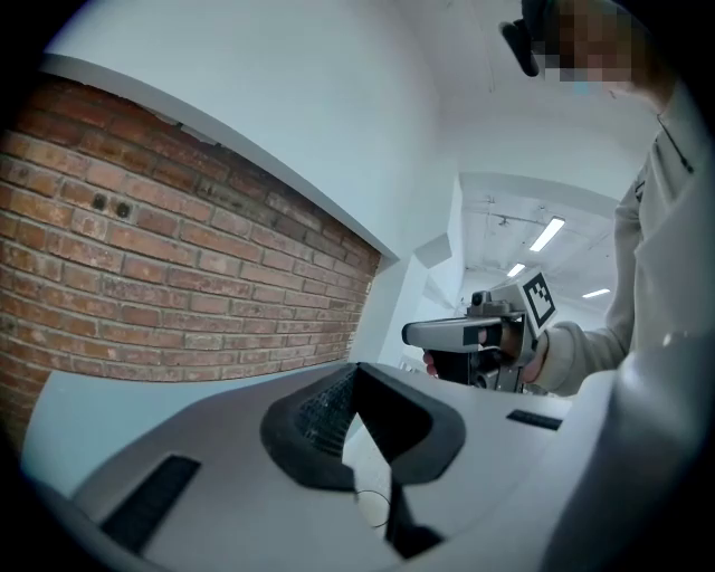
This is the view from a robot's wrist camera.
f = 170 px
<question>What's the camera depth reading for the spot at pixel [430, 249]? (in mm) Digits only.</question>
<answer>963</answer>
<question>In terms of depth, which comes first from the camera: the spot at pixel [442, 179] or the spot at pixel [475, 274]?</question>
<answer>spot at pixel [442, 179]</answer>
<question>I want to know how far the spot at pixel [366, 339] is from the camera. (in mm) Digits only.</question>
<answer>978</answer>
<question>So how far away from us is the spot at pixel [264, 284] in this picture? (in mm) Digits only.</question>
<answer>510</answer>
<question>which one is more distant the spot at pixel [241, 381] or the spot at pixel [302, 360]</question>
<answer>spot at pixel [302, 360]</answer>
